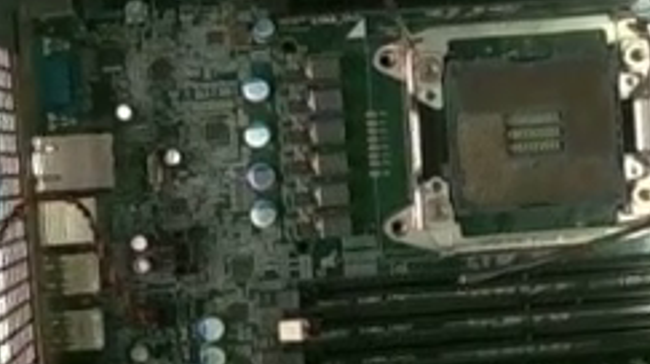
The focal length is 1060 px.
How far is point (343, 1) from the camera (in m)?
0.347
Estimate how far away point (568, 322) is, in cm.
35.0
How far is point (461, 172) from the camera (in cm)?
34.9
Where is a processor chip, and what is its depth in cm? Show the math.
Position in the image: (536, 121)
Opposite edges: (449, 140), (620, 124)
Apparent span = sqrt((620 - 449)**2 + (140 - 124)**2) = 172 px
Real span ~ 5.7 cm
Depth = focal length * real span / apparent span = 1060 * 5.7 / 172 = 35.1 cm
